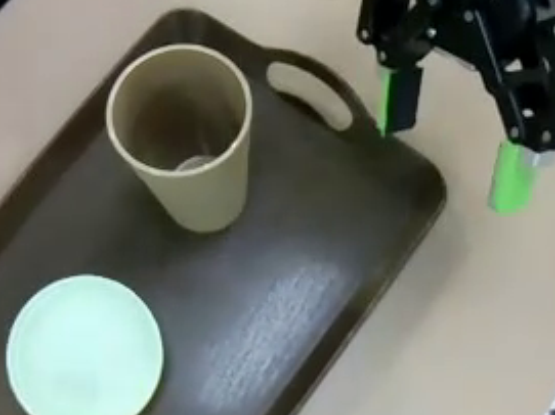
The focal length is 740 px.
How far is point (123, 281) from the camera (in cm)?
57.6
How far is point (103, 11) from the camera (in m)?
0.64
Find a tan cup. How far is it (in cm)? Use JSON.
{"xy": [183, 101], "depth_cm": 50.7}
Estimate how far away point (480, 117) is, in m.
0.62
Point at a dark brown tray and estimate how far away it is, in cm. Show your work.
Location: (261, 301)
Endpoints: (27, 174), (312, 388)
Size in pixels = √((312 − 27)² + (388 − 174)²) = 356 px
Real size ≈ 28.7 cm
Distance from the camera = focal length × real size ÷ size in pixels = 740 × 28.7 ÷ 356 = 59.7 cm
